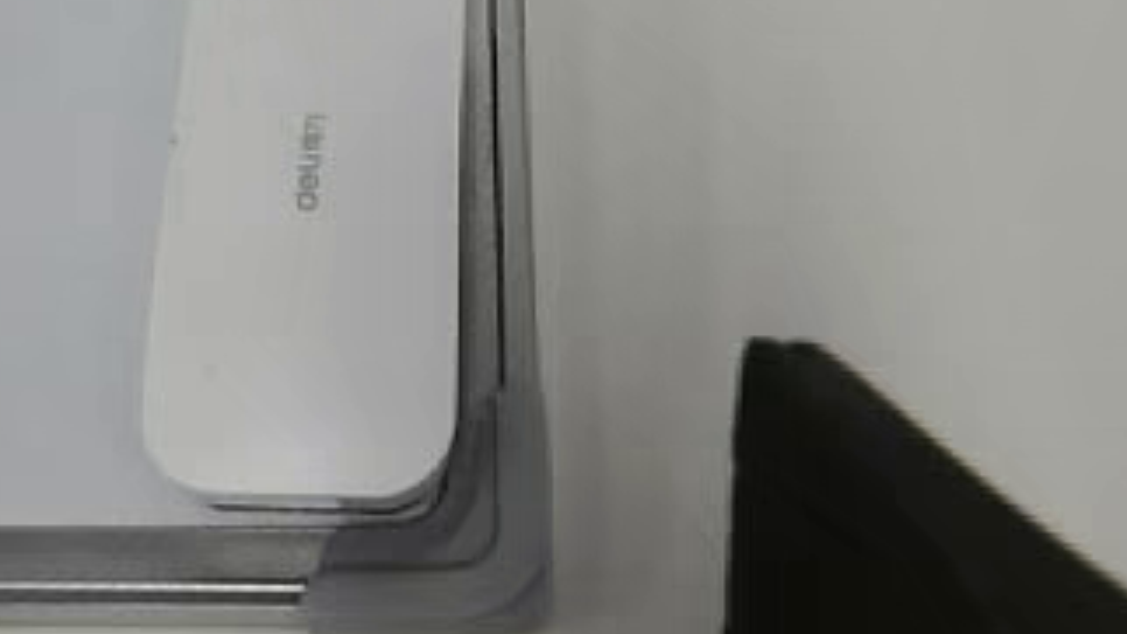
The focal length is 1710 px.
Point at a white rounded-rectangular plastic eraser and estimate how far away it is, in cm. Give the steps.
Position in the image: (302, 376)
Endpoints: (163, 217), (456, 224)
Span in the image = √((456 − 163)² + (224 − 217)²) = 293 px
Actual span ≈ 6.2 cm
Depth = focal length × actual span / span in the image = 1710 × 6.2 / 293 = 36.2 cm
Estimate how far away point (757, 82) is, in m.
0.397
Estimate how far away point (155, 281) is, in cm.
35.2
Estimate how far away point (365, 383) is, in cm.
33.2
